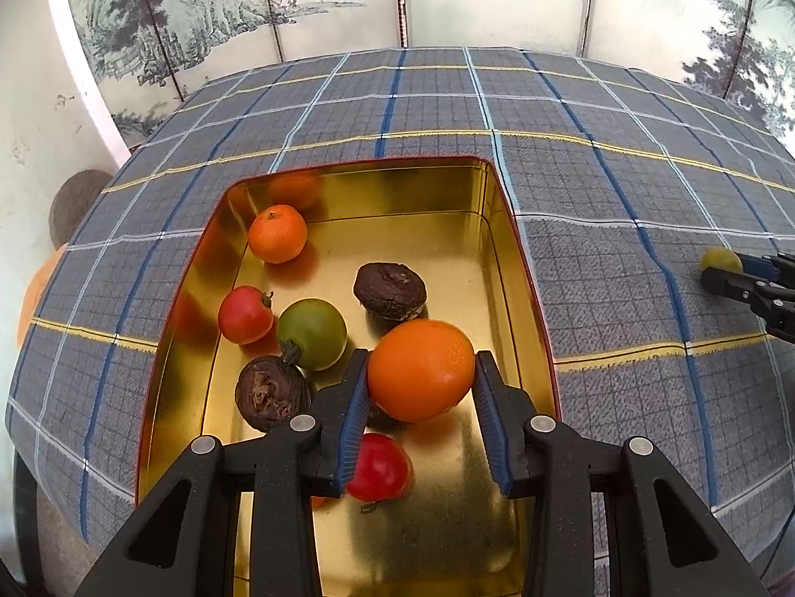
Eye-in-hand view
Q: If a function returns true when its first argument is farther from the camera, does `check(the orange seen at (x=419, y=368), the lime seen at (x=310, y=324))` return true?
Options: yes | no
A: no
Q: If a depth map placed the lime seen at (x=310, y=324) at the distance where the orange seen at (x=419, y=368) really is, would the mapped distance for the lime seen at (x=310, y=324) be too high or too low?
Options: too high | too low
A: too low
